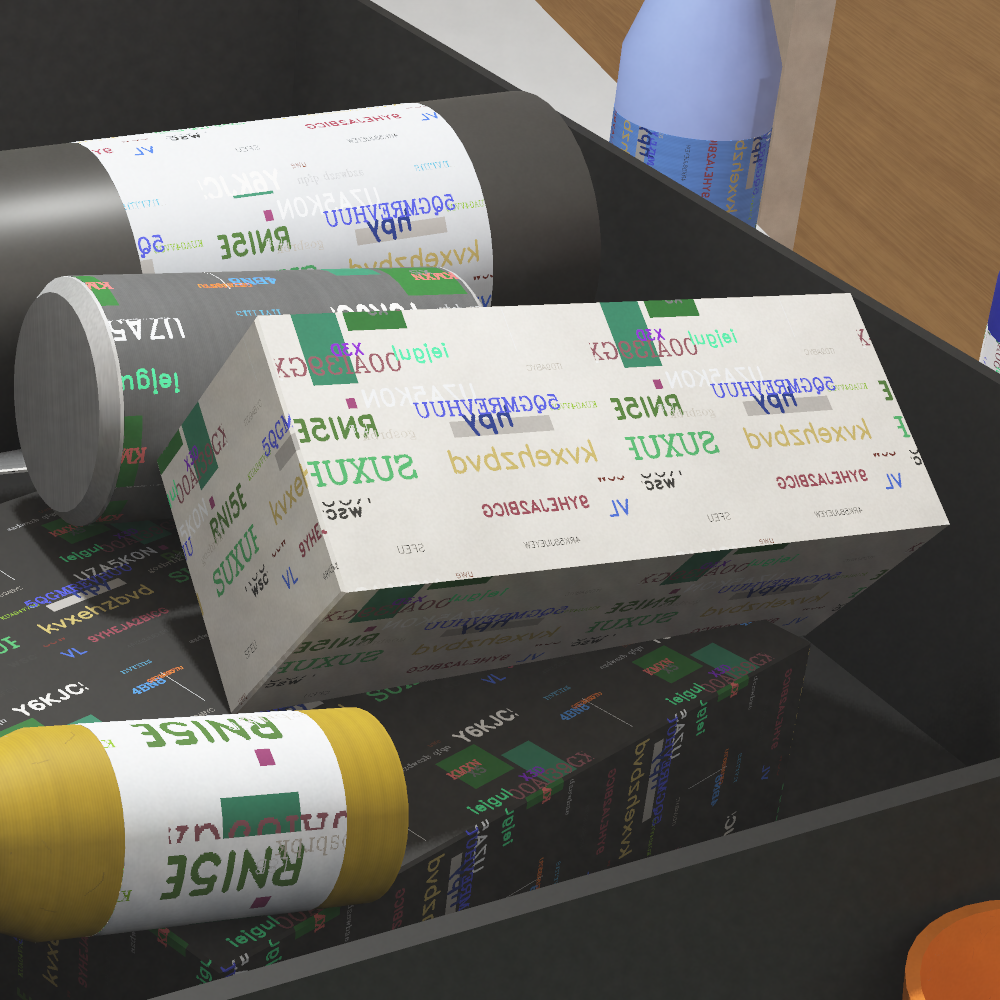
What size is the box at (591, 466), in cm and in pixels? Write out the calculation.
True size ≈ 19.5 cm
Endpoints: (176, 525), (905, 423)
Apparent size = √((905 − 176)² + (525 − 423)²) = 736 px
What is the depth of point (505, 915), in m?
0.414
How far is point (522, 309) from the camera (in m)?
0.575
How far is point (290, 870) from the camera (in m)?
0.468
